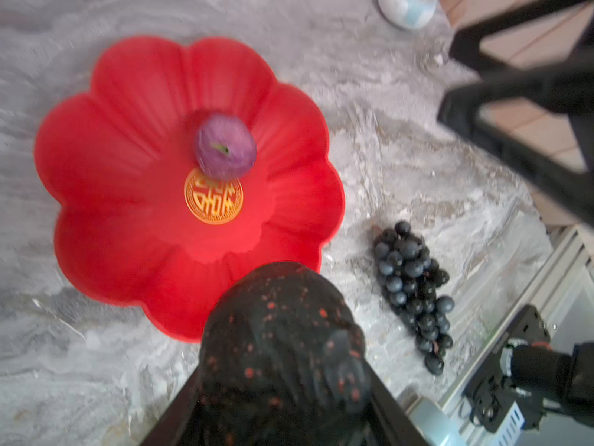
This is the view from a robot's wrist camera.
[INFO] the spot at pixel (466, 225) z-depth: 16.0 inches
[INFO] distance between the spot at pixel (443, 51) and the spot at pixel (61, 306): 24.0 inches
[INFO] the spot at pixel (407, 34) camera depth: 16.2 inches
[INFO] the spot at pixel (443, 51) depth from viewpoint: 17.4 inches
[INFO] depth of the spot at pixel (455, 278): 15.0 inches
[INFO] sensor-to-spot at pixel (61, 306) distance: 7.8 inches
